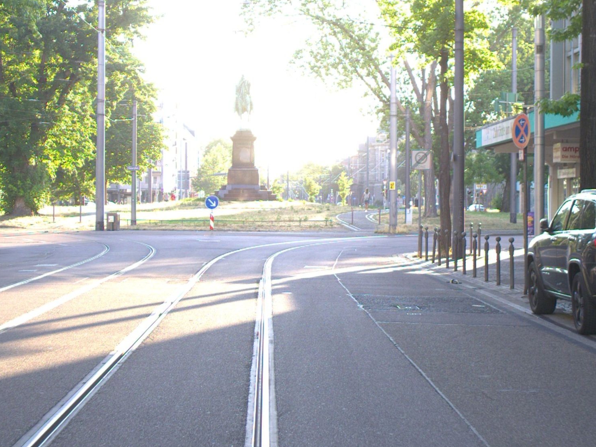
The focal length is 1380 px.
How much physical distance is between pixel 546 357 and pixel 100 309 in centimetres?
742

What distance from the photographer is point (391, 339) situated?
15.7 m

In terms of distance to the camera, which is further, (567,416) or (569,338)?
(569,338)

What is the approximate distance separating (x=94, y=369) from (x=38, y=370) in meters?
0.51

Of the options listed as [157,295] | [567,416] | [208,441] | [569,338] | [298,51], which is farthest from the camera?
[298,51]

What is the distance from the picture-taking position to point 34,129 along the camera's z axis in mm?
78164

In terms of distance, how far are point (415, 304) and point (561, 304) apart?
250 cm

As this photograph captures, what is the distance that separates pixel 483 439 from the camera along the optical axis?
9.17 m

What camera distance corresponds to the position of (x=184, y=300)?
2200 cm

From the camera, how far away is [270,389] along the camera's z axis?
11.8 meters

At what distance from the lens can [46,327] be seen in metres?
16.8

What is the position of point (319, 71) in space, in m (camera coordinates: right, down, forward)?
(1.15, -8.11, 74.57)

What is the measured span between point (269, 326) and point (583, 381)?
5.75 metres

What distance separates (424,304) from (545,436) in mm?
11886

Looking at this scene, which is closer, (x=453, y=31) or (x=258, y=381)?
(x=258, y=381)

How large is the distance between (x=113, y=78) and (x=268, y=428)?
7053cm

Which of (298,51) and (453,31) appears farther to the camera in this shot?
(298,51)

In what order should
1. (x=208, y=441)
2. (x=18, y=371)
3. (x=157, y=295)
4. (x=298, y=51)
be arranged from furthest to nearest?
(x=298, y=51), (x=157, y=295), (x=18, y=371), (x=208, y=441)

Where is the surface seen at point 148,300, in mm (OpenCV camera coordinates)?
(-2319, 1181, 21403)

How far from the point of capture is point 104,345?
14.7 m

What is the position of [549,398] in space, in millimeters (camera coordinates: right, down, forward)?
(2042, 1412, 11278)

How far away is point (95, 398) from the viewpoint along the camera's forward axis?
36.6 feet

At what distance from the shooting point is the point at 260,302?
70.6 feet
